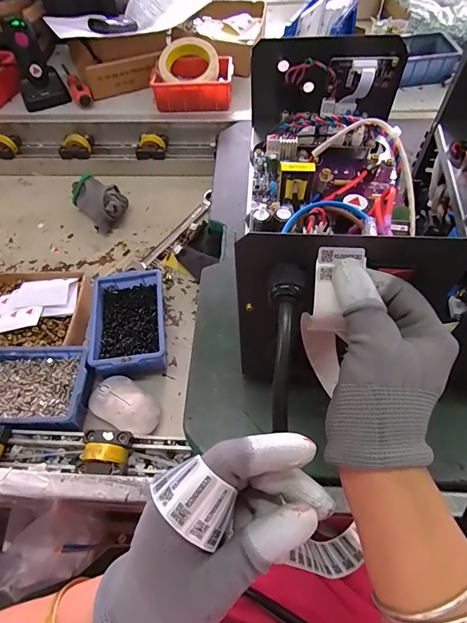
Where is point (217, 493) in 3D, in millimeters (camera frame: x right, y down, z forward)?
(-7, 85, 182)

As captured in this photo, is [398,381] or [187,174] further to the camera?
[187,174]

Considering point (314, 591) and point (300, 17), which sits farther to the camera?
point (300, 17)

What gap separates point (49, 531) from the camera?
0.448 meters

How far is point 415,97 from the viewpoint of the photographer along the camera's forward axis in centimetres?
73.3

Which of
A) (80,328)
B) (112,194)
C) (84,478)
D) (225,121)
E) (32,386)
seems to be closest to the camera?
(84,478)

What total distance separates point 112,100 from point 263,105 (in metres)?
0.480

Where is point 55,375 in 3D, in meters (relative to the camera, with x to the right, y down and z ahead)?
(-0.228, 0.082, 0.500)

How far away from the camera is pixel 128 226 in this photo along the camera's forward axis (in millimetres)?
694

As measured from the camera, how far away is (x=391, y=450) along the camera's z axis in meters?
0.195

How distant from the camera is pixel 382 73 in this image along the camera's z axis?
0.386 metres

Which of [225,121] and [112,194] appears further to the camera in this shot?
[225,121]

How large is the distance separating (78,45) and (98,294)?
0.594m

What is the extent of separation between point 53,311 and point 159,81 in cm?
46.2

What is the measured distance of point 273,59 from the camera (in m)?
0.390

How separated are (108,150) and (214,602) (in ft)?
2.562

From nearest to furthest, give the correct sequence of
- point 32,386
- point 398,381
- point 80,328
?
point 398,381, point 32,386, point 80,328

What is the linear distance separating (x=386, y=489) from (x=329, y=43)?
1.289 feet

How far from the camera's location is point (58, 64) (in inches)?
33.95

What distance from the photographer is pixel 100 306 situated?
1.803 feet

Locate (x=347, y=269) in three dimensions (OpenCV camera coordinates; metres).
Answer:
(0.068, -0.025, 0.231)

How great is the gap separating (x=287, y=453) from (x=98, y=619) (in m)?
0.131

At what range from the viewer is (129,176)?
73.9 cm
